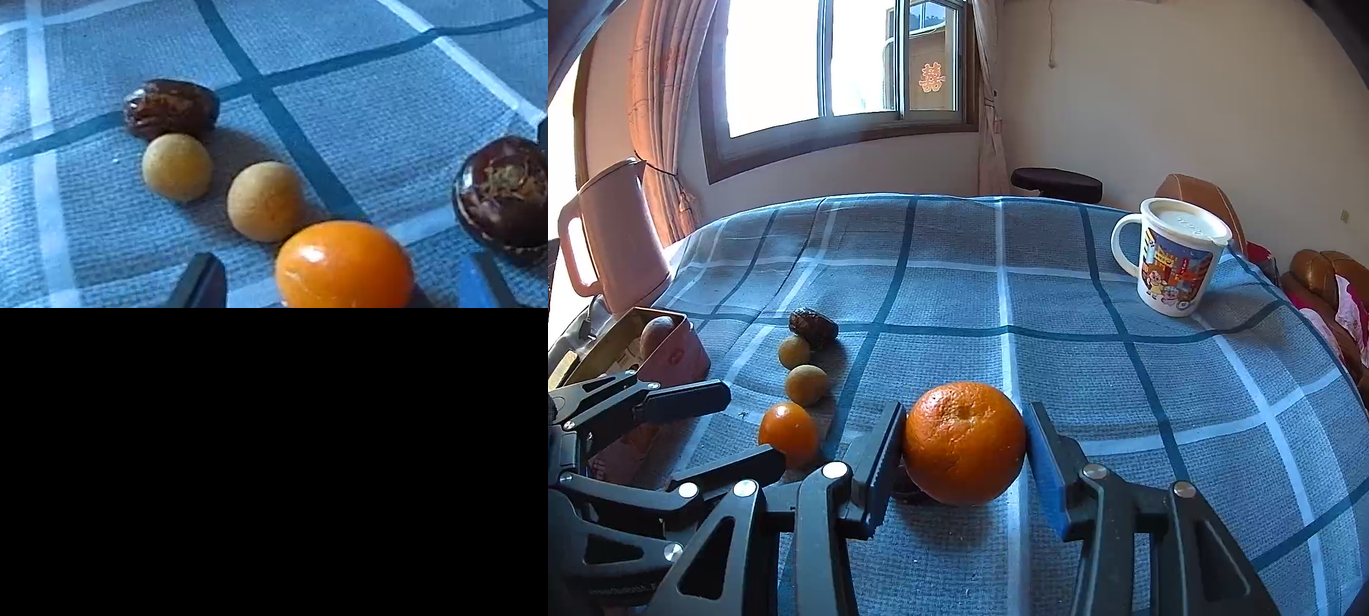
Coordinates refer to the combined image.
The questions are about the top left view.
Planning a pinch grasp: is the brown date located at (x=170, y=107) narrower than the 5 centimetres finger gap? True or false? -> True.
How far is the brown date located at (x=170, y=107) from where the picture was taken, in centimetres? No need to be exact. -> 18 centimetres.
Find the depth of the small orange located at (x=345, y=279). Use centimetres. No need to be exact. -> 13 centimetres.
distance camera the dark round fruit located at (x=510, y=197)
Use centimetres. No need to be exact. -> 16 centimetres.
